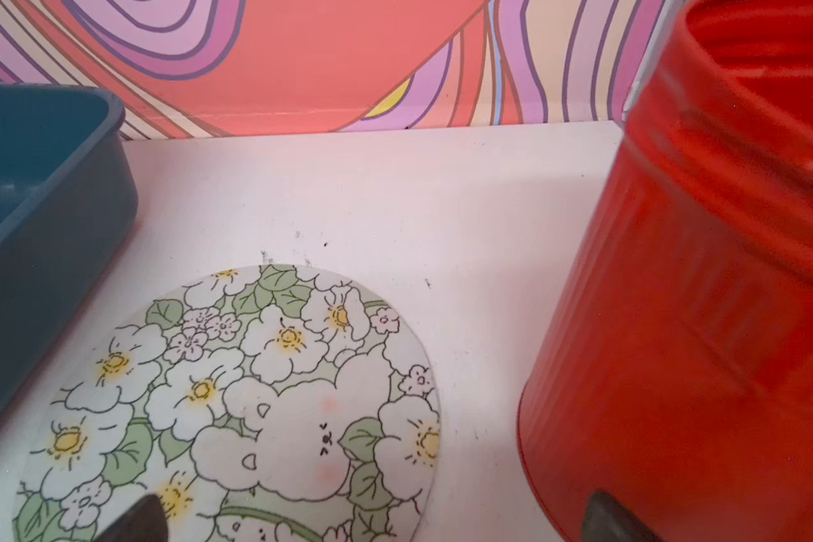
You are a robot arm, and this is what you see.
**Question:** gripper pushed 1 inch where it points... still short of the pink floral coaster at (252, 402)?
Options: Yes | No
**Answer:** Yes

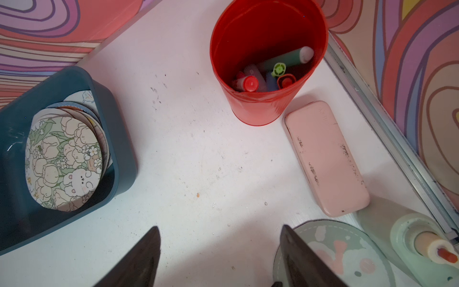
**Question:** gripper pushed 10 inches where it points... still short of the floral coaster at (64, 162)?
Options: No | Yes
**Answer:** No

